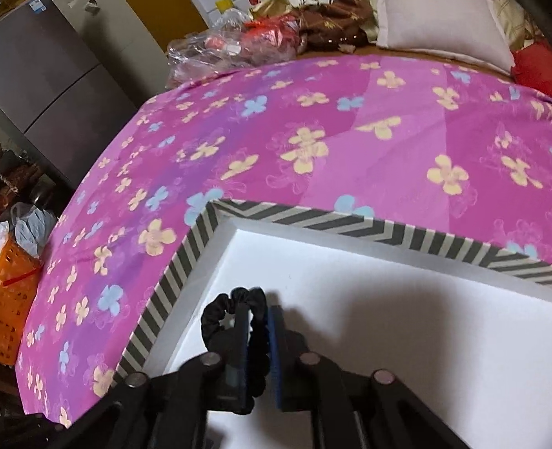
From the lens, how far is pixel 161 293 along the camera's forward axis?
137 mm

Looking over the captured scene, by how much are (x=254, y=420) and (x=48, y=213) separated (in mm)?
1231

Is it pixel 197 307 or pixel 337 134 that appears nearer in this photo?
pixel 197 307

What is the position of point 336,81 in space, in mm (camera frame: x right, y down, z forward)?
(94, -216, 309)

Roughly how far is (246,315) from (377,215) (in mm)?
113

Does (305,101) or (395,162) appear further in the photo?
(305,101)

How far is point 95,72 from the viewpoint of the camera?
78.0 centimetres

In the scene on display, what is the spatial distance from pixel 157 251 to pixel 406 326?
215 millimetres

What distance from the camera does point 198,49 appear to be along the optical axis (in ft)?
1.918

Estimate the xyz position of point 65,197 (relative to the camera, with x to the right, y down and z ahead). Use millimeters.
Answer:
(-1069, -178, 882)

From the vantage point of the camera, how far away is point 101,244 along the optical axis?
10.64 inches

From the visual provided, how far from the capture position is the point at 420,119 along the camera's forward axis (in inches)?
7.45

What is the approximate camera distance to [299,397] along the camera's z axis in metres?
0.062

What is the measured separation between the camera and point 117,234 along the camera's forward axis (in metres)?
0.264

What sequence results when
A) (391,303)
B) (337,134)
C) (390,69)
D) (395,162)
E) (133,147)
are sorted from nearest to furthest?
(391,303) → (395,162) → (337,134) → (390,69) → (133,147)

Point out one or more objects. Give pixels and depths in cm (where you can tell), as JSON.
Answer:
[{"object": "orange basket", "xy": [2, 303]}, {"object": "grey fridge", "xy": [42, 83]}, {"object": "black scrunchie", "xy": [222, 311], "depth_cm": 13.3}]

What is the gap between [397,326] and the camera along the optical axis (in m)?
0.111
